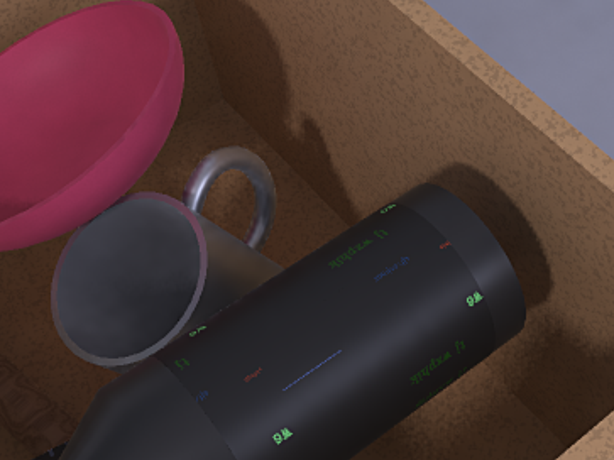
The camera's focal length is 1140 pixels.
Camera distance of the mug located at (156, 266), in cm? 53.3 centimetres
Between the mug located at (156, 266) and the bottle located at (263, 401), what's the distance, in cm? 17.8 centimetres
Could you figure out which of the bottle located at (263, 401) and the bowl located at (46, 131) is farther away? the bowl
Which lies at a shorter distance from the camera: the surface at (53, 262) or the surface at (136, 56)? the surface at (136, 56)
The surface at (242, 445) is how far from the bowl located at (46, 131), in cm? 23.3 centimetres
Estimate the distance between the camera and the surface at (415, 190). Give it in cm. 41.9 centimetres
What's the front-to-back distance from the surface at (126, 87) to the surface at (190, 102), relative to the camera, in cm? 15.3 centimetres
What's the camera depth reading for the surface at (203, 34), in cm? 65.6 centimetres
